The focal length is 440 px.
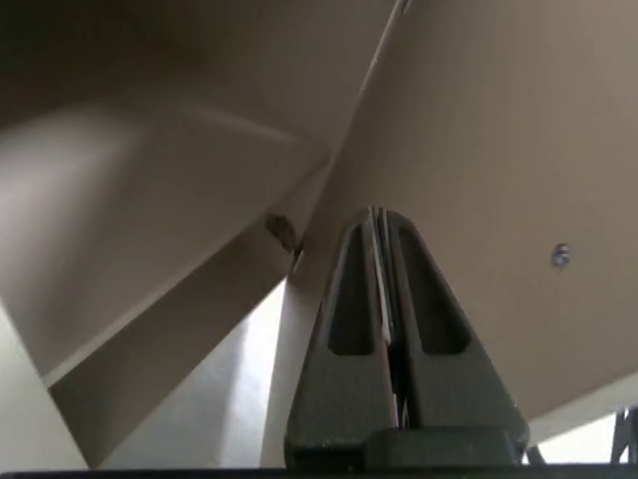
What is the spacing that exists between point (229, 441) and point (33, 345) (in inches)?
18.71

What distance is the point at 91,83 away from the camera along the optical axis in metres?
0.537

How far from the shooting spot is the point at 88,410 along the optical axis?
1.747ft

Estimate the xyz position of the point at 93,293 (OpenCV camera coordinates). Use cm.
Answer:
(-18.5, 4.5, 36.7)

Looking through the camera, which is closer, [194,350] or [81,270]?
[81,270]

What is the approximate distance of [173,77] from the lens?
0.586 m

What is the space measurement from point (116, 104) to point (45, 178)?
0.459 ft

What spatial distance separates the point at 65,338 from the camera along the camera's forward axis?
1.104ft

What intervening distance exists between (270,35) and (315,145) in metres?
0.143

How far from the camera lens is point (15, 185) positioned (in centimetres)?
41.2

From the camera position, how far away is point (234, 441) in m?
0.729

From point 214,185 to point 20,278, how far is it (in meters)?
0.198

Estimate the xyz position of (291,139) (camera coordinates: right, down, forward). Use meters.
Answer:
(-0.036, -0.131, 0.575)

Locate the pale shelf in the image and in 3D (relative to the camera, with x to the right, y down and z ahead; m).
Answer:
(121, 200), at (-0.192, -0.038, 0.435)

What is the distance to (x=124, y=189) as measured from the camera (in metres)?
0.445

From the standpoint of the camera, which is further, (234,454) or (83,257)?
(234,454)

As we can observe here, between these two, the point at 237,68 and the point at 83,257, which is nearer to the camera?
the point at 83,257

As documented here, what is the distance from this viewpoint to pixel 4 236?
37.6 cm
